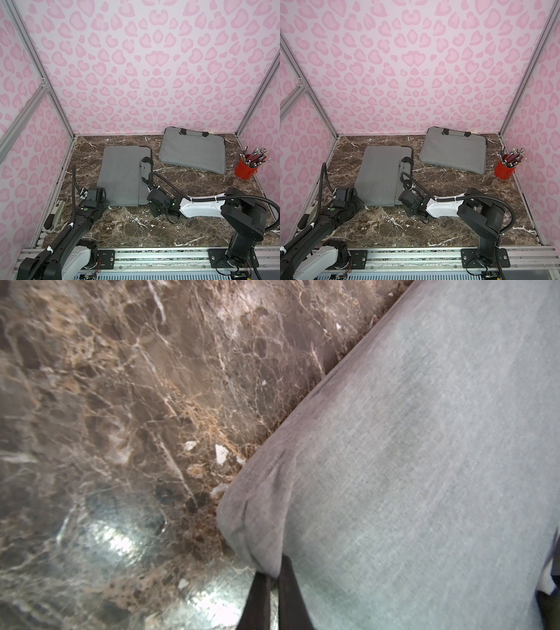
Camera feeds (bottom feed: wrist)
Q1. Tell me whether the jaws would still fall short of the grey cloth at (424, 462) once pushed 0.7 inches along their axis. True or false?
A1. true

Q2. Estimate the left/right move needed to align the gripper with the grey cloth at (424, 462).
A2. right by 91 millimetres

